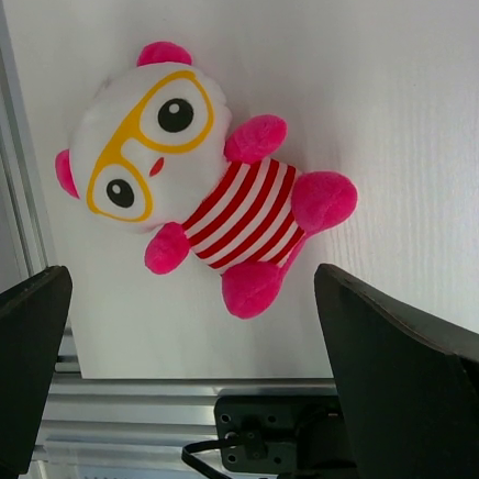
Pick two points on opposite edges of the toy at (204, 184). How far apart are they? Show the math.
Actual size ≈ 17.1 cm
Edge pixels: (100, 91), (291, 261)
Size in the image = √((291 − 100)² + (261 − 91)²) = 256 px
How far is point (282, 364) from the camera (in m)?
0.36
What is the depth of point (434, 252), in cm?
31.0
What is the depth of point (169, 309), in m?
0.37
